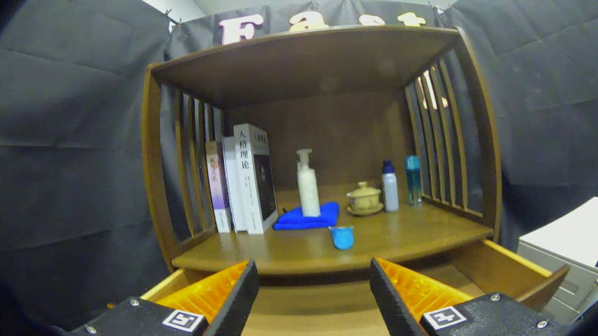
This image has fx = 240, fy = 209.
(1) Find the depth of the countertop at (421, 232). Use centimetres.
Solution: 35.1 centimetres
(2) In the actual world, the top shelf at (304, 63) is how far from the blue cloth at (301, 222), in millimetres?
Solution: 370 millimetres
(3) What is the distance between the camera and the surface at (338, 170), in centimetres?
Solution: 64.2 centimetres
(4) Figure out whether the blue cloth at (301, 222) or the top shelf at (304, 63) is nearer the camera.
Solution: The top shelf
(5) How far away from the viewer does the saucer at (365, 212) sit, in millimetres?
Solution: 516 millimetres
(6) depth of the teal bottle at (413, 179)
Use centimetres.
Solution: 53.2 centimetres
